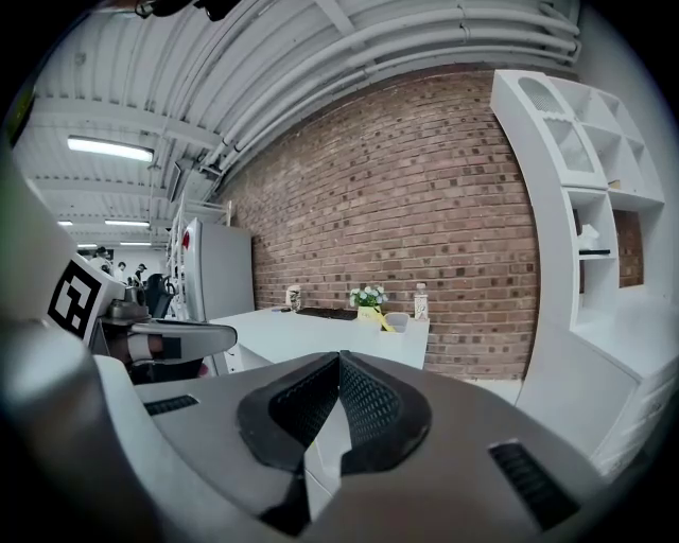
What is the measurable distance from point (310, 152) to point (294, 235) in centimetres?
71.4

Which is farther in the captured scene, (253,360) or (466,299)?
(253,360)

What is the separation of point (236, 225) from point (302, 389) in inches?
87.10

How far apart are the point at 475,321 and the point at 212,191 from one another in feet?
11.505

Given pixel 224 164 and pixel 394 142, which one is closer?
pixel 394 142

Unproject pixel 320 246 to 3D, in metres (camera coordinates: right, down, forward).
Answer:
(-0.135, -0.186, 1.091)

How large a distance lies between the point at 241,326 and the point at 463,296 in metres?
1.170

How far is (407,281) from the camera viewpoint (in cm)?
81.3

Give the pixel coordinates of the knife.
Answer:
(379, 321)

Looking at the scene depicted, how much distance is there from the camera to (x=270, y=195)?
4.522ft

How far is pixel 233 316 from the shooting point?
3.284 ft

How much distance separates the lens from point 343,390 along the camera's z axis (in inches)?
3.67

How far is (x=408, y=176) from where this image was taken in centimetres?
77.3

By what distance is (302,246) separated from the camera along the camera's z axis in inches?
46.26

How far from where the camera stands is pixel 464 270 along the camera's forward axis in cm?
66.8

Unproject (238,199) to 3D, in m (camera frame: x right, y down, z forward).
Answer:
(-1.297, -0.935, 1.735)

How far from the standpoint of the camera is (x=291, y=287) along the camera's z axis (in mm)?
1072

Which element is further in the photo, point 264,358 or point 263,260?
point 263,260
